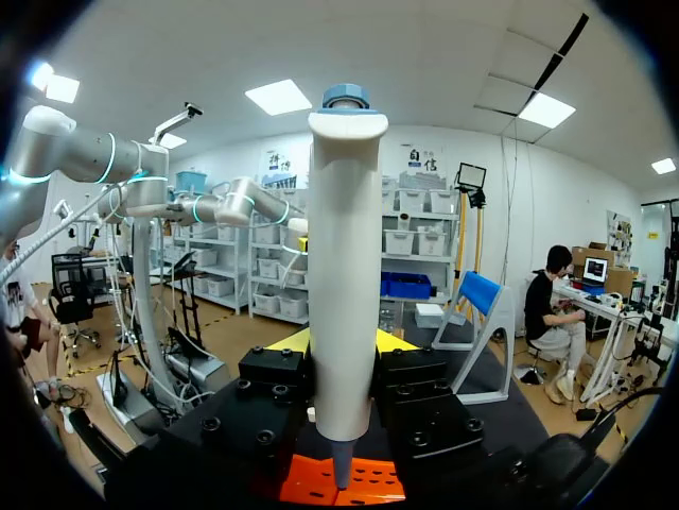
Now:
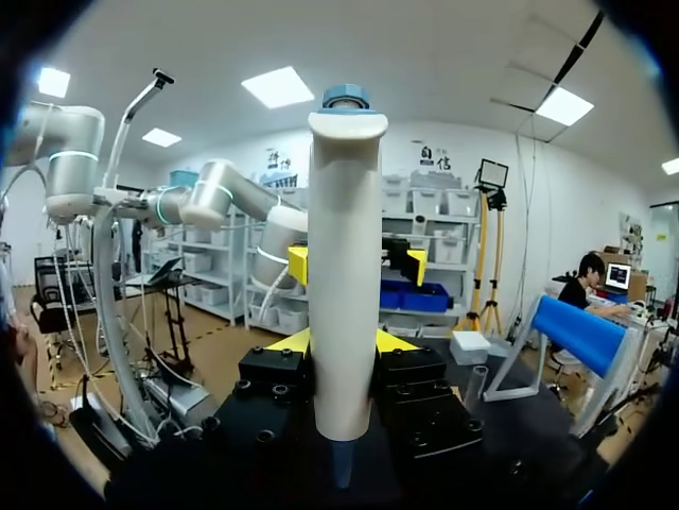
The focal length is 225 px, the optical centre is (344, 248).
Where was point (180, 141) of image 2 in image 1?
[185, 143]
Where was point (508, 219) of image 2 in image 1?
[489, 216]
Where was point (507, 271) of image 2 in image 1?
[488, 263]
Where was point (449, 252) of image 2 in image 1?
[431, 245]
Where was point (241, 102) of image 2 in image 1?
[243, 109]
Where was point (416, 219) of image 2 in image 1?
[401, 216]
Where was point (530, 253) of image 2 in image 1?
[513, 247]
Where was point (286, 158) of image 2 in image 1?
[286, 160]
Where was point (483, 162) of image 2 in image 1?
[461, 165]
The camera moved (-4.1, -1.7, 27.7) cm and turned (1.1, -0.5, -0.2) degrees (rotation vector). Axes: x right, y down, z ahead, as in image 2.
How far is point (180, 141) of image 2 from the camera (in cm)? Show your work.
Same point in image 1: (185, 143)
Lens distortion: too large to triangulate
Depth ≈ 279.6 cm
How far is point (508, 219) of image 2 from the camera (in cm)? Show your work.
Same point in image 1: (489, 216)
Lens distortion: too large to triangulate
Depth ≈ 206.0 cm
